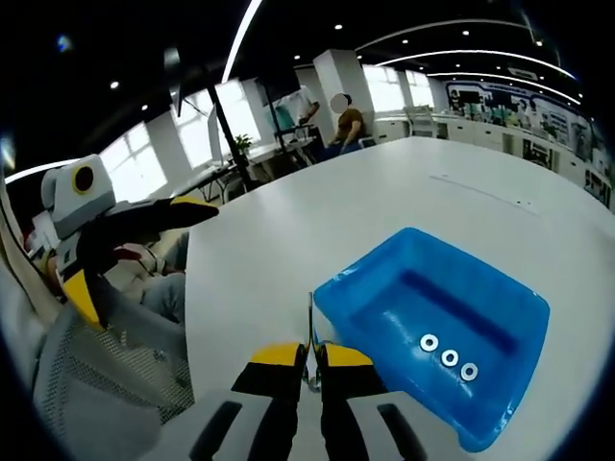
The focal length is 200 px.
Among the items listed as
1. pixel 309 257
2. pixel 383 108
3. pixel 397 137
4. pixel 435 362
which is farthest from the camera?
pixel 383 108

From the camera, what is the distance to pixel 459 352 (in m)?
0.11

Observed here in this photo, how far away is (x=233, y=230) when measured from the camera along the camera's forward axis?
0.42 m

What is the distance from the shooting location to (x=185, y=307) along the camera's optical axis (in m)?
0.25

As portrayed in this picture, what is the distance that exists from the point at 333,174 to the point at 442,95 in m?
6.55

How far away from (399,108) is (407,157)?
5.06 m

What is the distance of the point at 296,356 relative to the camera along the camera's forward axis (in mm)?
82

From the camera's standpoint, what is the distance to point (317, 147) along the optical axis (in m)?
2.20

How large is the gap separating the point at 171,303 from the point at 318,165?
73.3 centimetres

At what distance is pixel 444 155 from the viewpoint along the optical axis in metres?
0.53

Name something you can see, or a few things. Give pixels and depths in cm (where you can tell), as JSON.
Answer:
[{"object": "tweezers", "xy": [309, 322]}, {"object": "blue container", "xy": [365, 307], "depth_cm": 18.0}]

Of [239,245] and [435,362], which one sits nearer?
[435,362]

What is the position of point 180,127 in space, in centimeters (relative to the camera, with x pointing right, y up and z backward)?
(-248.7, 225.8, -280.7)

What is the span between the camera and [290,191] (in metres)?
0.53

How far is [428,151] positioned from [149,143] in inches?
172.08

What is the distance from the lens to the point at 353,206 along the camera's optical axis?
0.37 m

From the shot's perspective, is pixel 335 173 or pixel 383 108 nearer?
pixel 335 173

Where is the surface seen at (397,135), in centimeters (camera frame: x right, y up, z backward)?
(127.3, 159.7, -246.0)
